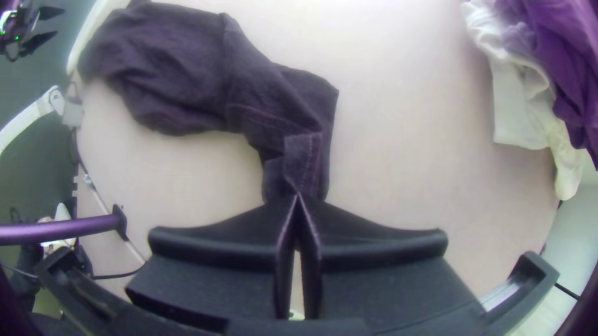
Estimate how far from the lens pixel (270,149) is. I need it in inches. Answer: 7.2 inches
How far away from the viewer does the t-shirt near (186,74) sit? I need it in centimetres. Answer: 21.9 centimetres
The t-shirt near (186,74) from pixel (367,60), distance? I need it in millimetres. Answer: 202 millimetres
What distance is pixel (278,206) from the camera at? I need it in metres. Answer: 0.079 metres
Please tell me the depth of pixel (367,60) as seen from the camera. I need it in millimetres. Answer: 193 millimetres
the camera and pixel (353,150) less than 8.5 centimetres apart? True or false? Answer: false
